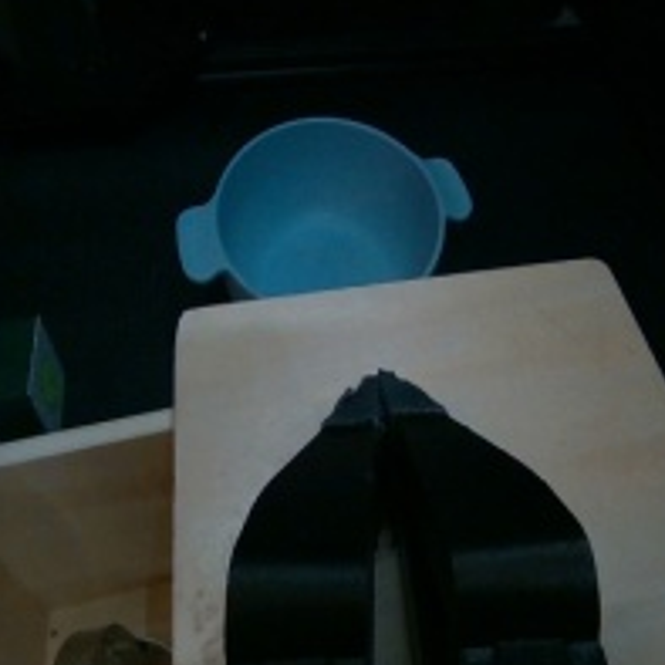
How far into the scene is the box at 430,332, counting from the camera? In millimetres, please.
around 165 mm
Say whether the spot at 99,183 is located less than 890 mm from the camera that shot this. (Y/N)
Y
How far off is the spot at 649,379 from whoever took this picture? In millimetres, please.
around 159 mm
Given the spot at 342,528 and the spot at 659,528, return the one closer to the camera.
the spot at 342,528
Tell me the distance from the viewpoint to the spot at 177,187. In millimetres, please.
around 369 mm
Is the spot at 423,602 nearer than 64 mm to the camera or not? (Y/N)
N
